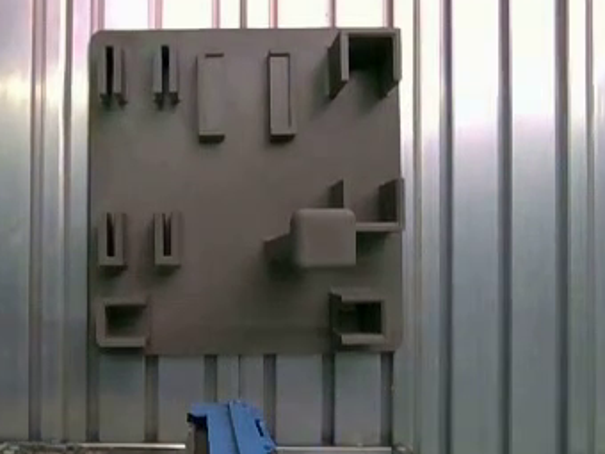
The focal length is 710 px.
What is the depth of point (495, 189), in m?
0.478
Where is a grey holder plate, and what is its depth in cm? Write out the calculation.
Location: (248, 189)
Edges: (247, 31), (247, 353)
Size in pixels = 353 - 31 = 322 px
True size ~ 21.4 cm
Distance from the camera = focal length * true size / size in pixels = 710 * 21.4 / 322 = 47.2 cm
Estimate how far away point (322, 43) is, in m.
0.469
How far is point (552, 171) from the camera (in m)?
0.478
